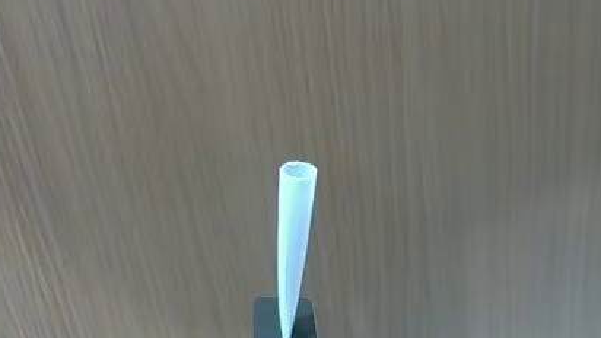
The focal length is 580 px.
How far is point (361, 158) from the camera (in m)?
0.279
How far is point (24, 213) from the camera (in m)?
0.224
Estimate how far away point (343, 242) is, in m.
0.290
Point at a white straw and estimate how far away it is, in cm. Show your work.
Location: (298, 175)
Edge pixels: (281, 326), (299, 162)
Apparent span = sqrt((299 - 281)^2 + (326 - 162)^2) = 165 px
Physical span: about 4.9 cm
Distance = focal length * physical span / apparent span = 580 * 4.9 / 165 = 17.2 cm
